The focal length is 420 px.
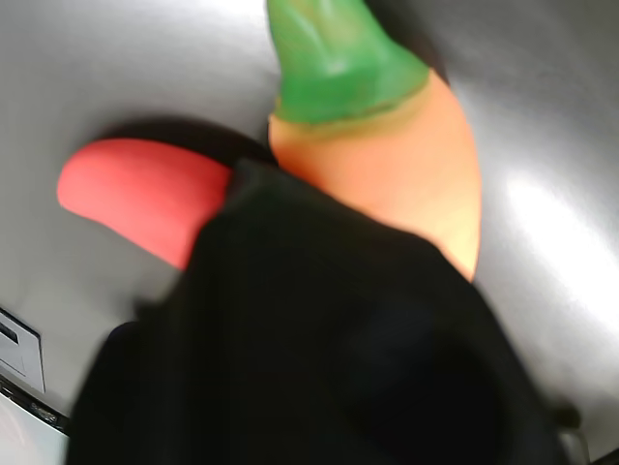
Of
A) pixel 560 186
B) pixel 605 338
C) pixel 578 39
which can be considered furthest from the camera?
pixel 605 338

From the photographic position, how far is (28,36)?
0.300 feet

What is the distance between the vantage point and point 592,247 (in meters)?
0.12

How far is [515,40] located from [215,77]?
0.08 m

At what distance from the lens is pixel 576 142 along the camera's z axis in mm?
101

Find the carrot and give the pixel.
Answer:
(387, 165)

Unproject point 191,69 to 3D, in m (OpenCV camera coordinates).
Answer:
(-0.029, -0.044, 0.101)

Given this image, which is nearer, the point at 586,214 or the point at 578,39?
the point at 578,39

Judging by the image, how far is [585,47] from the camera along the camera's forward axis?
0.269ft

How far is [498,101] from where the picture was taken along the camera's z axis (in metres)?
0.10

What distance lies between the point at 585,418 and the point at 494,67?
0.28 m

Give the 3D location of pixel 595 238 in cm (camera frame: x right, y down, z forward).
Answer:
(11.1, 0.1, 12.2)

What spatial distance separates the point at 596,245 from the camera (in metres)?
0.12

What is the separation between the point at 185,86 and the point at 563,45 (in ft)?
0.35

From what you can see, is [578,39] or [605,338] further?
[605,338]

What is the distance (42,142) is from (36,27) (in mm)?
41

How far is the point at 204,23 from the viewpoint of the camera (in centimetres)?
9.3

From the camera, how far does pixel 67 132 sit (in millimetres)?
113
